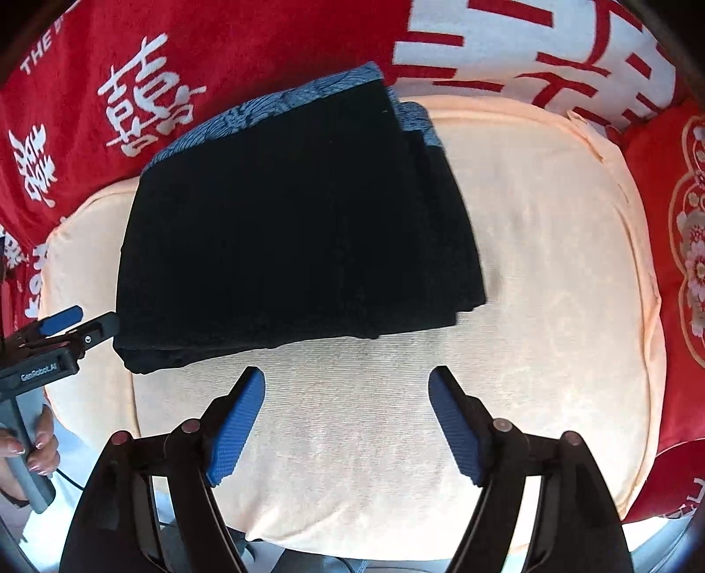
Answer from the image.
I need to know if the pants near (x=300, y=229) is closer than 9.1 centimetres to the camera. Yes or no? No
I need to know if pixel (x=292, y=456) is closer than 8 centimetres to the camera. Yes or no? No
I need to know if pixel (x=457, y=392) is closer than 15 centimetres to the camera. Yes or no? Yes
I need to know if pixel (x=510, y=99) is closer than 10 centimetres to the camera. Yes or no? No
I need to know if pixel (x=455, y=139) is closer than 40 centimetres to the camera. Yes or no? Yes
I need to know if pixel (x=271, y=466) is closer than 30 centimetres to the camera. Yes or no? Yes
